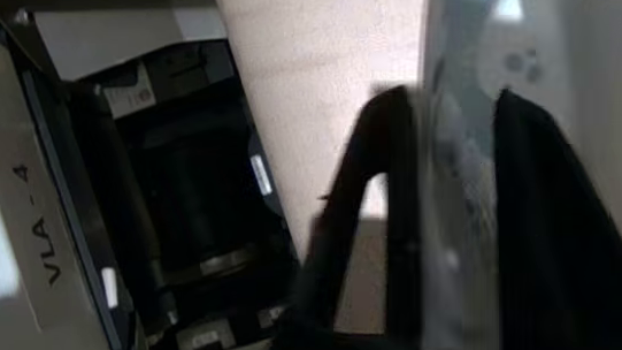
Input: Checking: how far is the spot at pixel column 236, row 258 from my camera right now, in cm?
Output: 87.1 centimeters
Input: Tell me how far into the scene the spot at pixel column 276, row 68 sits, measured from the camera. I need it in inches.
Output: 10.1 inches
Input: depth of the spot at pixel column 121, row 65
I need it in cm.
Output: 85.5 centimeters
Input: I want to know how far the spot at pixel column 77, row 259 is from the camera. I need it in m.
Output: 0.407 meters
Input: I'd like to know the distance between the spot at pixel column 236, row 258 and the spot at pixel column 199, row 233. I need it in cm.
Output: 5.3 centimeters
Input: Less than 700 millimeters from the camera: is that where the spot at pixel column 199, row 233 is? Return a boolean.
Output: false
